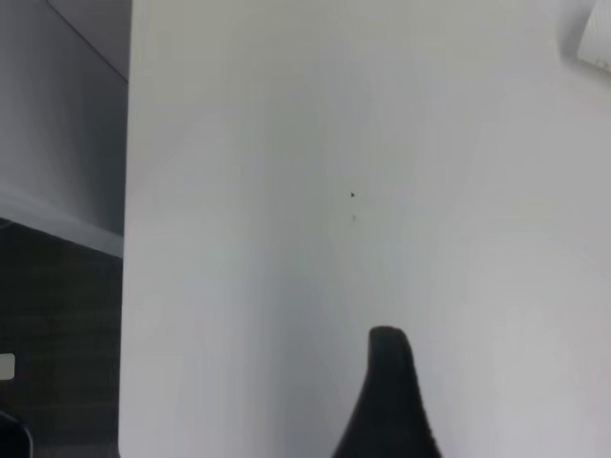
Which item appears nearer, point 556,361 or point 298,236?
point 556,361

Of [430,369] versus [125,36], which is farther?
[125,36]

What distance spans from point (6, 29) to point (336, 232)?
16.10 inches

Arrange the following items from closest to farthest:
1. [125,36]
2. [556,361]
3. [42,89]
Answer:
1. [556,361]
2. [42,89]
3. [125,36]

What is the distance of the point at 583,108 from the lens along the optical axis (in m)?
0.511

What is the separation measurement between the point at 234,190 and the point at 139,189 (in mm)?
96

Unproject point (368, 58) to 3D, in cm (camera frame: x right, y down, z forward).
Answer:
(5.4, -16.9, 55.8)

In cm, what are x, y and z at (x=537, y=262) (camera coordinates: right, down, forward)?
(18.8, 2.2, 49.0)

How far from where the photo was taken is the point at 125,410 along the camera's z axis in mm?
528

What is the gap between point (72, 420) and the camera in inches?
60.32

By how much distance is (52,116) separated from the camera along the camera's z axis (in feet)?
2.041

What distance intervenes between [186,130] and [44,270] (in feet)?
4.084

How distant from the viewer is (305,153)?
21.61 inches

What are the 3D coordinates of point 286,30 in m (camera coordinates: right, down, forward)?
(-0.025, -0.204, 0.581)

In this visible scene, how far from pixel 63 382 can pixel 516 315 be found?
139.2 cm

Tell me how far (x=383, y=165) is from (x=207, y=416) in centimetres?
27.2

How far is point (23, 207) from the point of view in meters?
0.484

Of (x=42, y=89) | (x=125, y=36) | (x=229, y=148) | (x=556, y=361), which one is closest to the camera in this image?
(x=556, y=361)

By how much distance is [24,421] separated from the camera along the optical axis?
155.4 cm

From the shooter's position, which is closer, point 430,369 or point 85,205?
point 430,369

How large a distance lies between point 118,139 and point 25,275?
1002 mm

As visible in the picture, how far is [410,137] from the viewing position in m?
0.533

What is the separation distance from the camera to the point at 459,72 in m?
0.539
